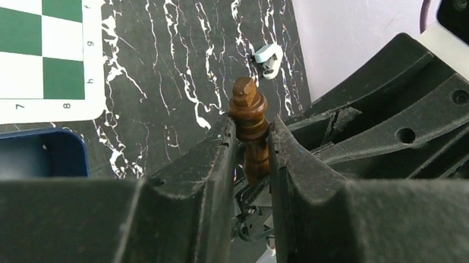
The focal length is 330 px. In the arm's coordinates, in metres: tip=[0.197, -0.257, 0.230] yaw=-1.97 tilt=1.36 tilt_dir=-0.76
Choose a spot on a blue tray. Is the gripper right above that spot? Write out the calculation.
Blue tray: pixel (38, 153)
Going straight down, the gripper lands at: (22, 144)
Offset right in the image ≈ 0.013 m
Offset up in the image ≈ -0.007 m
Image right, in the arm's axes = (cos(yaw), sin(yaw)) = (cos(-1.97), sin(-1.97)) = (-0.389, -0.921)
Image up, in the arm's axes = (-sin(yaw), cos(yaw)) = (0.921, -0.389)
Move = offset right * image right + offset up * image up = 0.013 * (-0.389, -0.921) + (-0.007) * (0.921, -0.389) = (-0.012, -0.009) m
New position = tip + move = (0.197, -0.257) + (-0.012, -0.009) = (0.185, -0.266) m
Distance to move = sqrt((-0.012)^2 + (-0.009)^2) = 0.015 m
Lined up (within 0.02 m)? 0.015 < 0.02, so yes
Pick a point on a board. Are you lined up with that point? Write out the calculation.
Board: pixel (22, 61)
Going straight down, the gripper lands at: (22, 144)
Offset right in the image ≈ -0.011 m
Offset up in the image ≈ 0.066 m
Image right, in the arm's axes = (cos(yaw), sin(yaw)) = (cos(-1.97), sin(-1.97)) = (-0.389, -0.921)
Image up, in the arm's axes = (-sin(yaw), cos(yaw)) = (0.921, -0.389)
Move = offset right * image right + offset up * image up = -0.011 * (-0.389, -0.921) + 0.066 * (0.921, -0.389) = (0.065, -0.016) m
New position = tip + move = (0.197, -0.257) + (0.065, -0.016) = (0.262, -0.273) m
Distance to move = sqrt(0.065^2 + (-0.016)^2) = 0.067 m
Lined up (within 0.02 m)? 0.067 >= 0.02, so no
